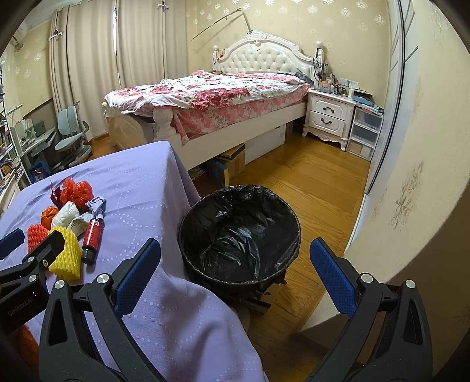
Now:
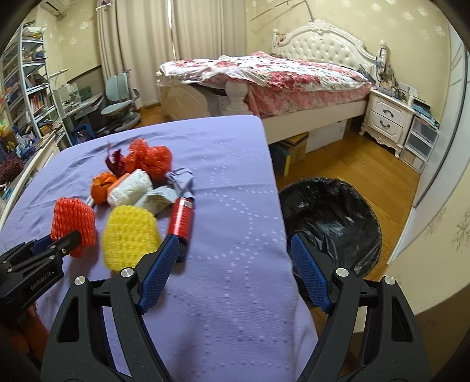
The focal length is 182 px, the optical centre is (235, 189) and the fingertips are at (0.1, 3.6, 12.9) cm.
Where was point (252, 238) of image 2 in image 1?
[134, 243]
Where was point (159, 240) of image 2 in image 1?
[78, 250]
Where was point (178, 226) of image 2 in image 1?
[89, 239]
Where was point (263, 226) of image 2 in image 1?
[143, 234]
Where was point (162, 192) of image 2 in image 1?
[82, 217]
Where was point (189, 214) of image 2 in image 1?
[97, 230]
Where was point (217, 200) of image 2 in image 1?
[118, 218]
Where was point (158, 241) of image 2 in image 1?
[77, 251]
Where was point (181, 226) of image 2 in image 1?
[90, 239]
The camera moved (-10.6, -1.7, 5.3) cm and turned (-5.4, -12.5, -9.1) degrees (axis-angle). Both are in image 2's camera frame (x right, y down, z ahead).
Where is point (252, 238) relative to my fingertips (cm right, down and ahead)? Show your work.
In image 1: (134, 243)
Lens distortion: too large to triangulate
Depth ≈ 17.5 cm
Right of the camera = (x − centre x) × depth ÷ focal length = (252 − 235) × 17.5 ÷ 182 = 1.6 cm
Down from the camera = (y − centre y) × depth ÷ focal length = (238 − 189) × 17.5 ÷ 182 = 4.7 cm
From the fingertips = (right, down, depth) − fingertips = (1.6, 4.7, 17.5) − (0.1, 3.6, 12.9) = (1.5, 1.1, 4.6) cm
Would closing now pinch that exact spot? no
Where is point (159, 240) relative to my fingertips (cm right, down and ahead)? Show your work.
In image 1: (78, 250)
Lens distortion: too large to triangulate
Depth ≈ 15.8 cm
Right of the camera ≈ -7.3 cm
Down from the camera ≈ 4.9 cm
From the fingertips = (right, down, depth) − fingertips = (-7.3, 4.9, 15.8) − (0.1, 3.6, 12.9) = (-7.4, 1.3, 2.9) cm
Would closing now pinch that exact spot? no
